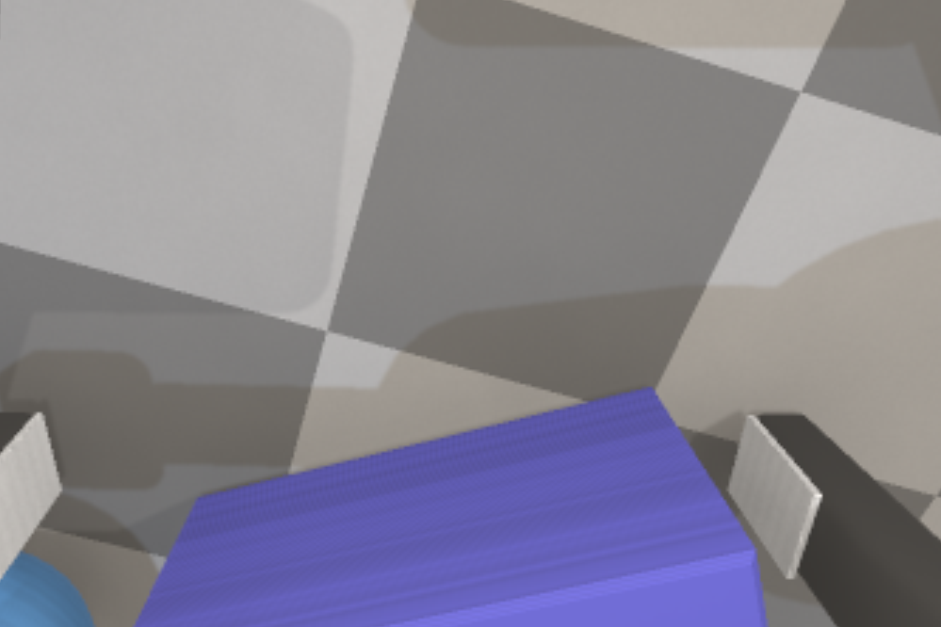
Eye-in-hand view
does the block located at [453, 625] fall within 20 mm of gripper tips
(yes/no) No.
